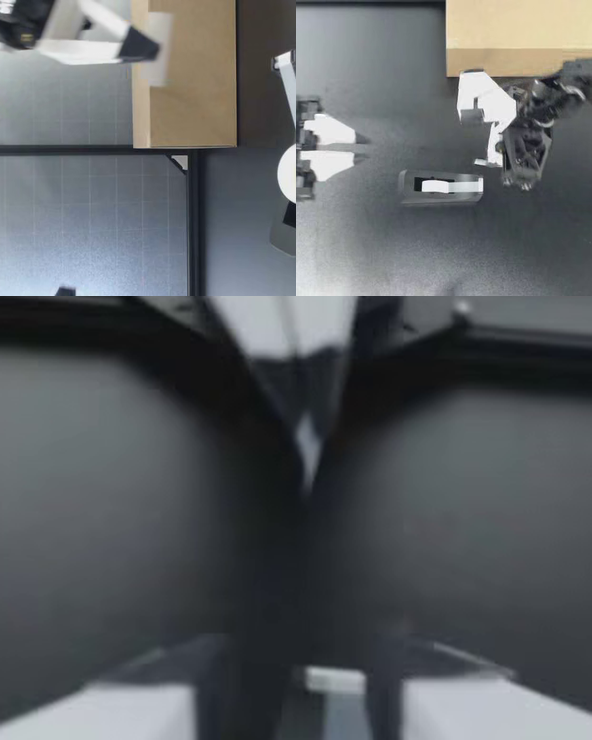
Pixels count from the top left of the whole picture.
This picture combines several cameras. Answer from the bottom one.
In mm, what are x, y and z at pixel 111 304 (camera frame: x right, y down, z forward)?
(-102, -118, 686)

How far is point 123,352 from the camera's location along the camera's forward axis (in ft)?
2.216

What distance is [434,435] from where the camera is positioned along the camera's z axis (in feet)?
2.061

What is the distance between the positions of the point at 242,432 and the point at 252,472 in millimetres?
35

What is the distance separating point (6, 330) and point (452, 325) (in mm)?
246

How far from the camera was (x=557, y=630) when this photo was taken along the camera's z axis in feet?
1.685

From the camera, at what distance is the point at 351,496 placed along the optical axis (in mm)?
581

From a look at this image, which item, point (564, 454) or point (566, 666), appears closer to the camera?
point (566, 666)

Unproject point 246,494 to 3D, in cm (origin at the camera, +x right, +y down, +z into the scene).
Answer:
(-2.3, -1.1, 57.7)

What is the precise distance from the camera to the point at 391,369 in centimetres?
67.0

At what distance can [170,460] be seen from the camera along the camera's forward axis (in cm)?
59.6

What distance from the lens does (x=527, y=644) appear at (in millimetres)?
506

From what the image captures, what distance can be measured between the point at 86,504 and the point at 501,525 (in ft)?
0.634

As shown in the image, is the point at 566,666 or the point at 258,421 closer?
the point at 566,666

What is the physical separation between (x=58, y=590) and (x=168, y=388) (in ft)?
0.556

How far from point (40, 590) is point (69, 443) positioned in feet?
0.366

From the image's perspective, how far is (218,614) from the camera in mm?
508

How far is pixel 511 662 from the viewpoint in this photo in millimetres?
496

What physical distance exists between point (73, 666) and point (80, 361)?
0.236 metres

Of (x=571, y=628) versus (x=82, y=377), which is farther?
(x=82, y=377)

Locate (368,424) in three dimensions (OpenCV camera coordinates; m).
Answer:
(0.037, -0.048, 0.633)
